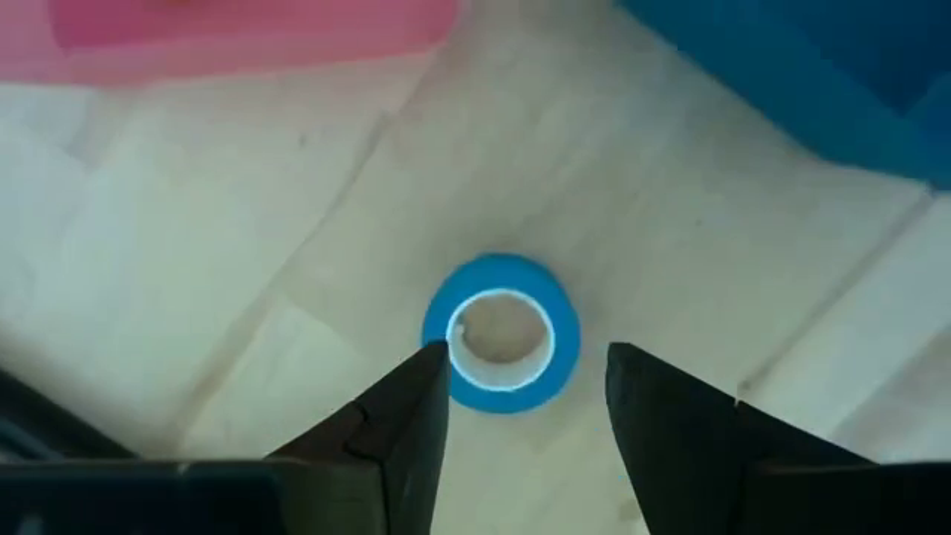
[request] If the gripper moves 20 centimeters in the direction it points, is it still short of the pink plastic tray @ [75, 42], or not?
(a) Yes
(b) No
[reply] b
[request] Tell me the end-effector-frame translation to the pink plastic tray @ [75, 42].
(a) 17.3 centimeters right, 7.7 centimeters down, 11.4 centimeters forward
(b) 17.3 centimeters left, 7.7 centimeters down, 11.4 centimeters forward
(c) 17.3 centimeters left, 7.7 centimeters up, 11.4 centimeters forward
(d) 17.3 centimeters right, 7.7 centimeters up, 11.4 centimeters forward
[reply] c
